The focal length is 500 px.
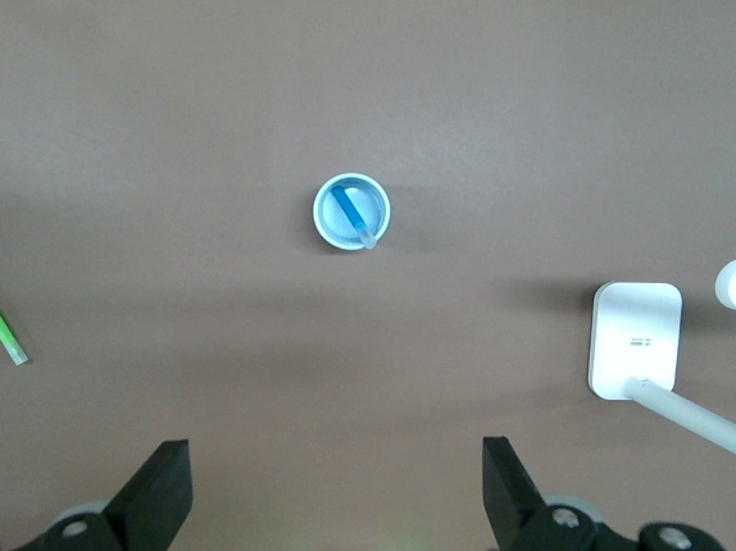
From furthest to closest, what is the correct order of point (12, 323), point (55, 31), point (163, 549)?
1. point (12, 323)
2. point (55, 31)
3. point (163, 549)

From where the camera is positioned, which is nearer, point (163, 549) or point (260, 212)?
point (163, 549)

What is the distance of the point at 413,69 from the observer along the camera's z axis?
655mm

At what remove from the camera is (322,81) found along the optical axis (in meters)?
0.66

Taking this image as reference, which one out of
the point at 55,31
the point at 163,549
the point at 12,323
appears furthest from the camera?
the point at 12,323

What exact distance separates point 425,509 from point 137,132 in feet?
2.20

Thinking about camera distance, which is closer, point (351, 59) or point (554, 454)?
point (351, 59)

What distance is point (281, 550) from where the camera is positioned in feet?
2.43

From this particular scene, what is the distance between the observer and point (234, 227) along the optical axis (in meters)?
0.68

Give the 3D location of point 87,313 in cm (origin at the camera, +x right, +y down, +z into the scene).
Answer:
(-39.1, 5.3, 68.9)

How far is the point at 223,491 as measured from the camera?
0.73 metres

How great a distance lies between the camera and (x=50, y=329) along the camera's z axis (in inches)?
27.22

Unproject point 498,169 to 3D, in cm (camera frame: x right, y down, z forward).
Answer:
(17.7, -14.5, 67.4)

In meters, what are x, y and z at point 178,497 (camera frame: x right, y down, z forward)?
(-0.054, 0.063, 0.141)

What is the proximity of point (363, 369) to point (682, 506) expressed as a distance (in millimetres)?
526

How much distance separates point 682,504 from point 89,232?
0.95 meters

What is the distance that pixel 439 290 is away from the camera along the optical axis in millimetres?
694

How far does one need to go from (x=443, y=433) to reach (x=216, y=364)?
0.34 m

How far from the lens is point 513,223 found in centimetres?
68.4

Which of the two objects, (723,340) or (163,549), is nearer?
(163,549)

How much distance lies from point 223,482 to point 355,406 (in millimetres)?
224

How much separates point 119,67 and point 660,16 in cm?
72.3

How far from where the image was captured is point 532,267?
69.2 cm
